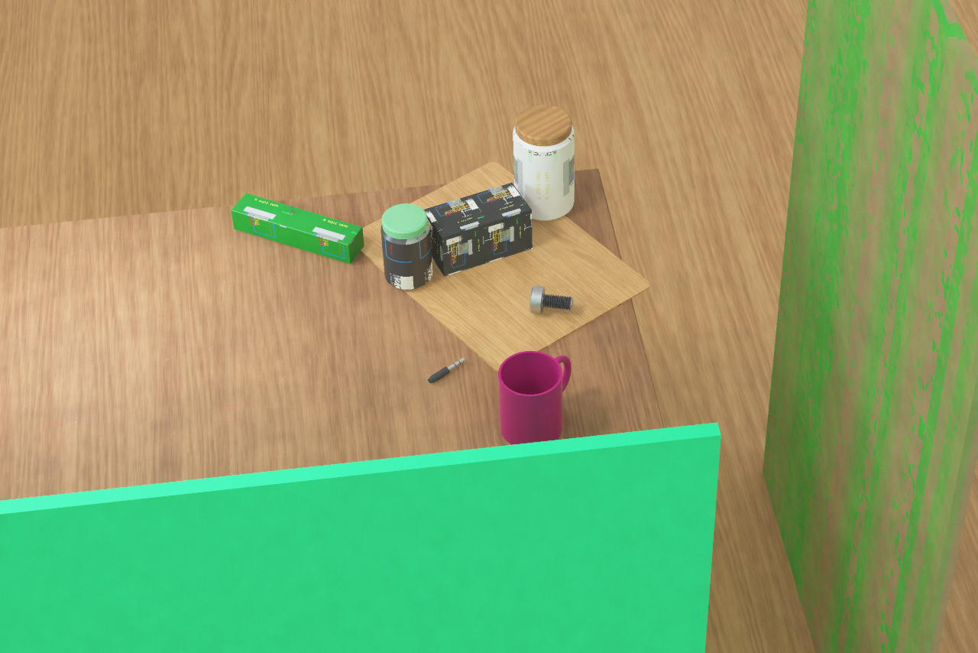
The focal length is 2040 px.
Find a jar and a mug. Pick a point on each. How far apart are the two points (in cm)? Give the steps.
Jar: at (406, 246), depth ≈ 278.5 cm
Mug: at (532, 396), depth ≈ 255.9 cm
Gap across the image ≈ 25.8 cm
Depth gap = 278.5 − 255.9 = 22.6 cm
Straight-line distance = √(gap across the image² + depth gap²) = √(25.8² + 22.6²) = 34.3 cm
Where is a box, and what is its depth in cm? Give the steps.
Pixel: (298, 228)
Edges: (233, 208), (362, 247)
Size in pixels = √((362 − 233)² + (247 − 208)²) = 135 px
Actual size ≈ 19.9 cm
Depth = focal length × actual size / size in pixels = 2040 × 19.9 / 135 = 300.7 cm
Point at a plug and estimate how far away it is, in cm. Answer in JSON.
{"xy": [445, 371], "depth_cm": 272.1}
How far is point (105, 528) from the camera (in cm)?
228.2
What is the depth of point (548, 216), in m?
2.933
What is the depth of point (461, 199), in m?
2.871
